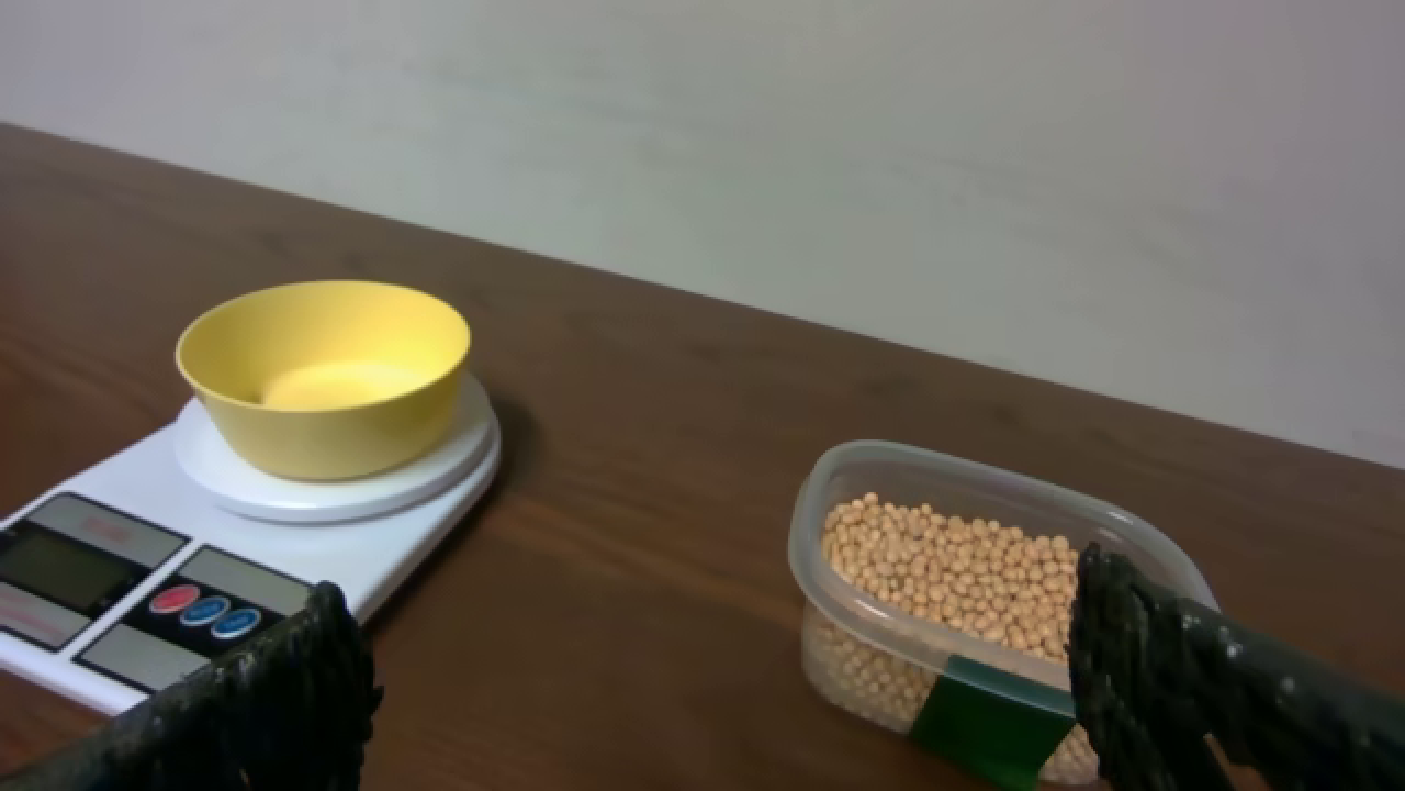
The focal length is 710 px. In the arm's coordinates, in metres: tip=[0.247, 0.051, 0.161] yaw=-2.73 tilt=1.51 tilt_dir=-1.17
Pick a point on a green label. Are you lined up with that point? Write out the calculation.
Green label: pixel (988, 715)
Spot straight below the gripper: below the picture
Offset right in the picture ≈ 0.117 m
Offset up in the picture ≈ 0.092 m
Picture right, in the arm's axes = (cos(yaw), sin(yaw)) = (cos(-2.73), sin(-2.73)) = (-0.916, -0.400)
Picture up, in the arm's axes = (-sin(yaw), cos(yaw)) = (0.400, -0.916)
Move = offset right · picture right + offset up · picture up = 0.117 · (-0.916, -0.400) + 0.092 · (0.400, -0.916) = (-0.070, -0.131) m
Goal = tip + move = (0.247, 0.051) + (-0.070, -0.131) = (0.177, -0.080) m
Distance to move = √((-0.070)² + (-0.131)²) = 0.149 m
Lined up (within 0.02 m)? 0.149 ≥ 0.02, so no
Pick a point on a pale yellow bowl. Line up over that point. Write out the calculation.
Pale yellow bowl: pixel (326, 376)
Spot straight below the gripper: below the picture
Offset right in the picture ≈ -0.174 m
Offset up in the picture ≈ 0.253 m
Picture right, in the arm's axes = (cos(yaw), sin(yaw)) = (cos(-2.73), sin(-2.73)) = (-0.916, -0.400)
Picture up, in the arm's axes = (-sin(yaw), cos(yaw)) = (0.400, -0.916)
Move = offset right · picture right + offset up · picture up = -0.174 · (-0.916, -0.400) + 0.253 · (0.400, -0.916) = (0.261, -0.162) m
Goal = tip + move = (0.247, 0.051) + (0.261, -0.162) = (0.508, -0.111) m
Distance to move = √(0.261² + (-0.162)²) = 0.307 m
Lined up to begin with (within 0.02 m)? 0.307 ≥ 0.02, so no
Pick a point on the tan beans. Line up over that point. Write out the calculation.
Tan beans: pixel (969, 576)
Spot straight below the gripper: below the picture
Offset right in the picture ≈ 0.130 m
Offset up in the picture ≈ 0.156 m
Picture right, in the arm's axes = (cos(yaw), sin(yaw)) = (cos(-2.73), sin(-2.73)) = (-0.916, -0.400)
Picture up, in the arm's axes = (-sin(yaw), cos(yaw)) = (0.400, -0.916)
Move = offset right · picture right + offset up · picture up = 0.130 · (-0.916, -0.400) + 0.156 · (0.400, -0.916) = (-0.057, -0.195) m
Goal = tip + move = (0.247, 0.051) + (-0.057, -0.195) = (0.190, -0.144) m
Distance to move = √((-0.057)² + (-0.195)²) = 0.203 m
Lined up to begin with (within 0.02 m)? 0.203 ≥ 0.02, so no
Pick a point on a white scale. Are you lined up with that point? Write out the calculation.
White scale: pixel (130, 559)
Spot straight below the gripper: below the picture
Offset right in the picture ≈ -0.203 m
Offset up in the picture ≈ 0.144 m
Picture right, in the arm's axes = (cos(yaw), sin(yaw)) = (cos(-2.73), sin(-2.73)) = (-0.916, -0.400)
Picture up, in the arm's axes = (-sin(yaw), cos(yaw)) = (0.400, -0.916)
Move = offset right · picture right + offset up · picture up = -0.203 · (-0.916, -0.400) + 0.144 · (0.400, -0.916) = (0.244, -0.051) m
Goal = tip + move = (0.247, 0.051) + (0.244, -0.051) = (0.491, 0.000) m
Distance to move = √(0.244² + (-0.051)²) = 0.249 m
Lined up (within 0.02 m)? 0.249 ≥ 0.02, so no
